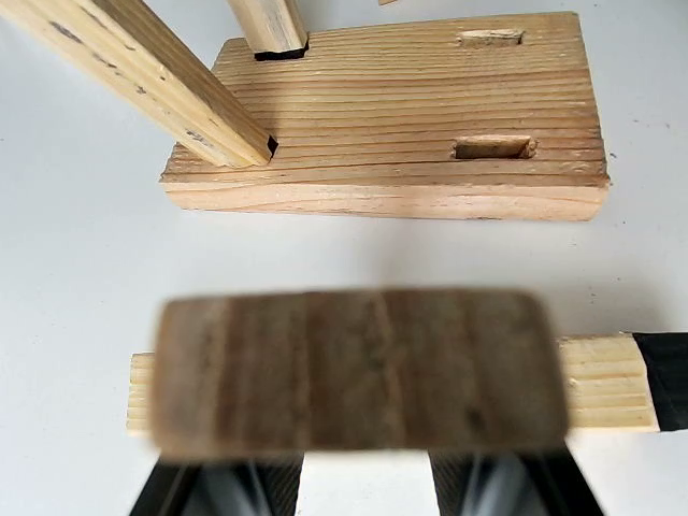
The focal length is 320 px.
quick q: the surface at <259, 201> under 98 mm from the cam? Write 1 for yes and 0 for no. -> 0
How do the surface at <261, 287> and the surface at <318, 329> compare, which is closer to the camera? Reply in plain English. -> Comparing the surface at <261, 287> with the surface at <318, 329>, the nearer to the camera is the surface at <318, 329>.
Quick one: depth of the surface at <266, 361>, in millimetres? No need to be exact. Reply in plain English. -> The scene depth at the surface at <266, 361> is 65 mm.
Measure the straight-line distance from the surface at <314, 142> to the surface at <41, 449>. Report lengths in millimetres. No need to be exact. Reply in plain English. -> distance from the surface at <314, 142> to the surface at <41, 449> is roughly 215 mm
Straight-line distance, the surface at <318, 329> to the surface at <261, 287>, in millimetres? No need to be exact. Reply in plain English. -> The distance from the surface at <318, 329> to the surface at <261, 287> is 120 mm.
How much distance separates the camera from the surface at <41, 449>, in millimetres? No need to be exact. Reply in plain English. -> The camera sees the surface at <41, 449> at a depth of 166 mm.
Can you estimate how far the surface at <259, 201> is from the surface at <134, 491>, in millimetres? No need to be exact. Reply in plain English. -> The segment joining the surface at <134, 491> and the surface at <259, 201> has a length of 156 mm.
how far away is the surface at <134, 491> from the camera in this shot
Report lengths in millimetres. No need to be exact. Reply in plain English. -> The picture puts the surface at <134, 491> at a depth of 151 mm.
